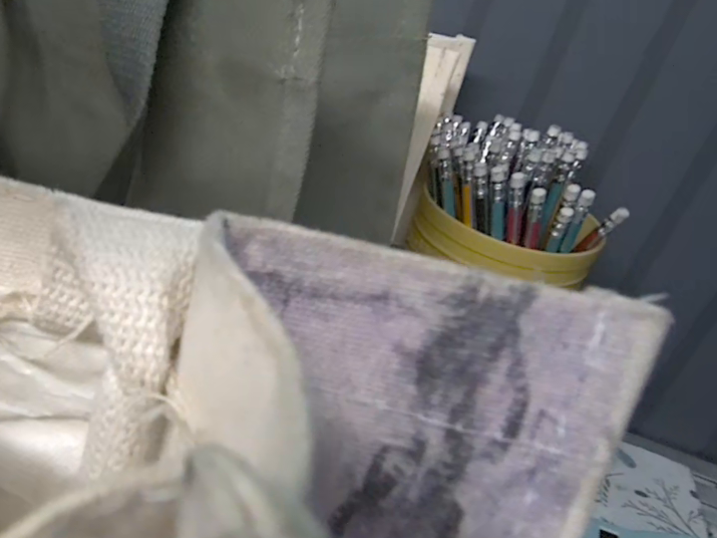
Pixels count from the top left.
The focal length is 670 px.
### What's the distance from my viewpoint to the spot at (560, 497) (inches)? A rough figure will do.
roughly 4 inches

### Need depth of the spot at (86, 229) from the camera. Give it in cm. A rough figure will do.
roughly 10 centimetres

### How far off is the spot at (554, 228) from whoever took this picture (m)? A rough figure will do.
roughly 0.46 metres

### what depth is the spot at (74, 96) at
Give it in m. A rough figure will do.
roughly 0.28 metres

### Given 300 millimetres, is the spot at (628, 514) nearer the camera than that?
no

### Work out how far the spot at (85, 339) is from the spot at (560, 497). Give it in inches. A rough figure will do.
roughly 3 inches

